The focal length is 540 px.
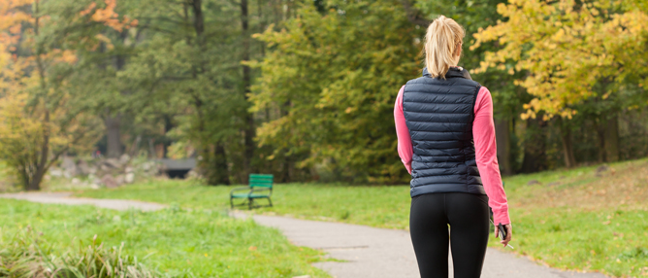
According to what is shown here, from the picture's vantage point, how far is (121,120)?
4466cm

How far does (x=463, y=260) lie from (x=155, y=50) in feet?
75.1

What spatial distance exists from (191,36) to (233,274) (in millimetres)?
22187

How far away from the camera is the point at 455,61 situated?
108 inches

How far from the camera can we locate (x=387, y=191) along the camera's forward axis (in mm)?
16902

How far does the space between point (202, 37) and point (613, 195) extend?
63.2ft

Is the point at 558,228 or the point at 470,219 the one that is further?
the point at 558,228

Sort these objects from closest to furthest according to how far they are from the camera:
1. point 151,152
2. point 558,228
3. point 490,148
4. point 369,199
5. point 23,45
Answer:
point 490,148 → point 558,228 → point 369,199 → point 23,45 → point 151,152

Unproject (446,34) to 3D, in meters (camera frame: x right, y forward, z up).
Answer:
(0.61, 2.67, 0.52)

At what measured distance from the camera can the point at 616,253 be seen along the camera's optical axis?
6260mm

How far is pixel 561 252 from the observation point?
669cm

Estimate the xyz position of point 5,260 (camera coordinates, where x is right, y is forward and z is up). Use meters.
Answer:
(-2.89, 4.90, -1.10)

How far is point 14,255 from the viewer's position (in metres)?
5.13

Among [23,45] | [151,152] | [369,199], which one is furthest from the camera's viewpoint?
[151,152]

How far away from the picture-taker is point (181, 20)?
26.8m

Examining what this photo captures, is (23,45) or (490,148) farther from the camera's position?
(23,45)

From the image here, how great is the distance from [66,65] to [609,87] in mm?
21858

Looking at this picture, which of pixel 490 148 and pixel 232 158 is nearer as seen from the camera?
pixel 490 148

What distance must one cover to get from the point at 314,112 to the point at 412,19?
5.45m

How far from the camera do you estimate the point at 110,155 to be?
131 feet

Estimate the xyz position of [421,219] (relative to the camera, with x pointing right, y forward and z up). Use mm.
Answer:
(500, 2757, -411)

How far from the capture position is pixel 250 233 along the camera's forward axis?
799cm
